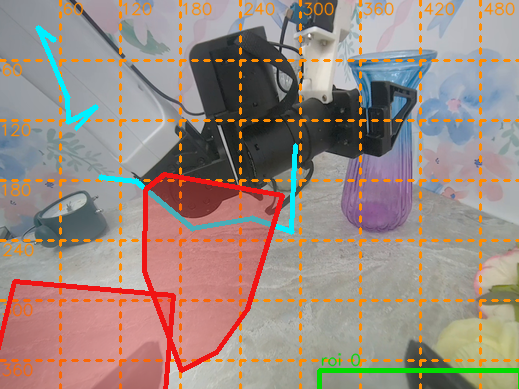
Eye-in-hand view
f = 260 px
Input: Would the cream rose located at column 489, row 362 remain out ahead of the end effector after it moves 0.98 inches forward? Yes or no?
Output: Yes.
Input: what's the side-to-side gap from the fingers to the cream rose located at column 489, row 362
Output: 6.2 inches right to line up with the cream rose located at column 489, row 362.
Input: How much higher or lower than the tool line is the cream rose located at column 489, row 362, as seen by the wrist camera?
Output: 3.8 inches down.
